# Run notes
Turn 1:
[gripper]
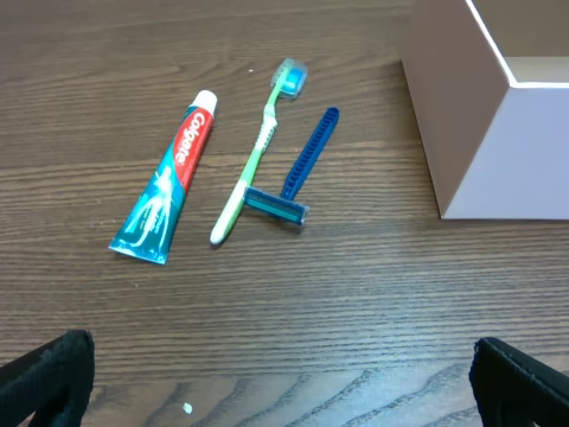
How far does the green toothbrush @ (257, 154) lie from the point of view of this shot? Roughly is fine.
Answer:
28 cm
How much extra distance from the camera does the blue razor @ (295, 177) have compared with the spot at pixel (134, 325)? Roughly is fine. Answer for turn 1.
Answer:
5 cm
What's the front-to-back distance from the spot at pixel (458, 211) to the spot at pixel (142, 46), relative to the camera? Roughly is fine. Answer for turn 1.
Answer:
14 cm
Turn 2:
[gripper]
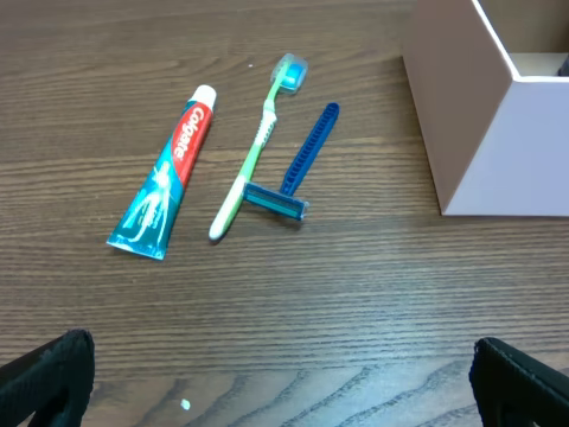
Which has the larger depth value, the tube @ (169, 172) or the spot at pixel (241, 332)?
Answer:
the tube @ (169, 172)
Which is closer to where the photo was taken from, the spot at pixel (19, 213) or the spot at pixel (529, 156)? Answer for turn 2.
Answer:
the spot at pixel (529, 156)
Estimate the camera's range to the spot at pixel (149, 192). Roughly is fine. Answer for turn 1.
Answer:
25 cm
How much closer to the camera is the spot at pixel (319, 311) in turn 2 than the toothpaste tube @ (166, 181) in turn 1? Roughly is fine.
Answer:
4 cm
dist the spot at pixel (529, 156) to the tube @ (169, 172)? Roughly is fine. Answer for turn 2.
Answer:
21 cm
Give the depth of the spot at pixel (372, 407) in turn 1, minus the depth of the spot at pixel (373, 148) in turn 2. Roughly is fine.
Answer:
-10 cm
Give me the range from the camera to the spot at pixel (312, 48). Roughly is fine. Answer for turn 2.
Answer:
36 cm
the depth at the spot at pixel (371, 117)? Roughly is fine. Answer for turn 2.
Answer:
30 cm
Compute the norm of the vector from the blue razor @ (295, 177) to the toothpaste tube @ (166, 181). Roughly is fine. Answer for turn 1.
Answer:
9 cm
